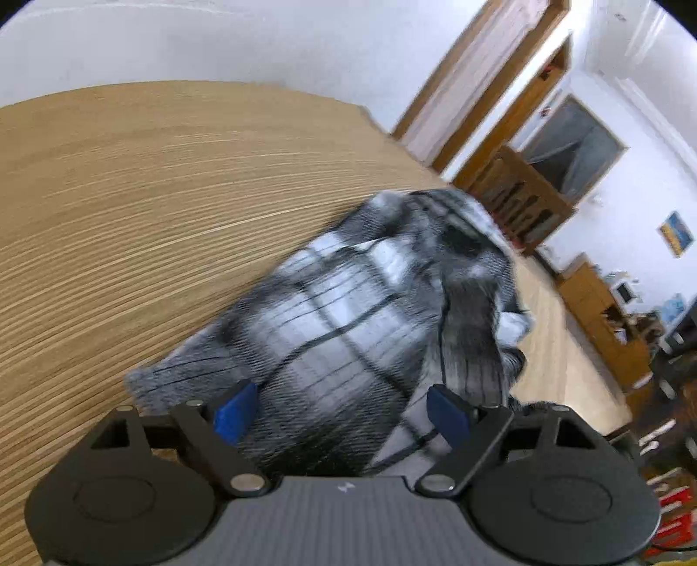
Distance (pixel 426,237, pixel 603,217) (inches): 157.0
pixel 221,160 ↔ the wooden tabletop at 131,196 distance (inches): 5.2
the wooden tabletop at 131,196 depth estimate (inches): 9.3
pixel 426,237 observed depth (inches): 13.9
